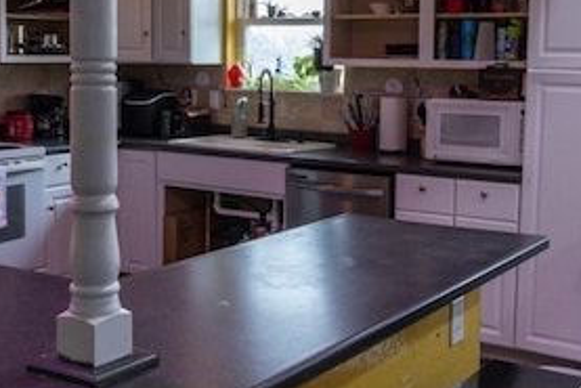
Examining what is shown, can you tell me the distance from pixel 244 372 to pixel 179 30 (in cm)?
414

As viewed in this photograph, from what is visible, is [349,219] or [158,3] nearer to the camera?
[349,219]

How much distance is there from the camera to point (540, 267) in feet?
13.1

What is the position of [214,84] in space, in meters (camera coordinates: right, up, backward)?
(-0.48, 0.69, -5.68)

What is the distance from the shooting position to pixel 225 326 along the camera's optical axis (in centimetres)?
164

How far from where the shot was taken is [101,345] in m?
1.35

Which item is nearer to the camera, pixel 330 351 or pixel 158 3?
pixel 330 351

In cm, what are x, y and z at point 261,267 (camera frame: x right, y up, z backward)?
(-7, -17, -209)

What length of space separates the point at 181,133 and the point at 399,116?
147 cm

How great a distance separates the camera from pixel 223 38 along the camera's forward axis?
553 centimetres

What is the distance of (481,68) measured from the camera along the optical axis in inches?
170

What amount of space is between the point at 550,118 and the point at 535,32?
0.39 metres

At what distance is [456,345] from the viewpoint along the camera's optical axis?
2484mm

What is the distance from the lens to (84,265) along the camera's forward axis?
128cm

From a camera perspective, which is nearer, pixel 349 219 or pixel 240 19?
pixel 349 219

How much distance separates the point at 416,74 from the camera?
485 centimetres

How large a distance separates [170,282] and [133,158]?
11.1 ft

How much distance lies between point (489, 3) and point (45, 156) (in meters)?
2.48

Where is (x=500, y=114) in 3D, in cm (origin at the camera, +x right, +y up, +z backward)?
(97, 37, -418)

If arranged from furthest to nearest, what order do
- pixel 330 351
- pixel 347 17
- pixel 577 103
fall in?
pixel 347 17 → pixel 577 103 → pixel 330 351

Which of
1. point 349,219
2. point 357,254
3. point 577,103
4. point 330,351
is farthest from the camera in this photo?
point 577,103

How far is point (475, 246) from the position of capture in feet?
7.65

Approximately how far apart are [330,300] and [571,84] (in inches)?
95.8
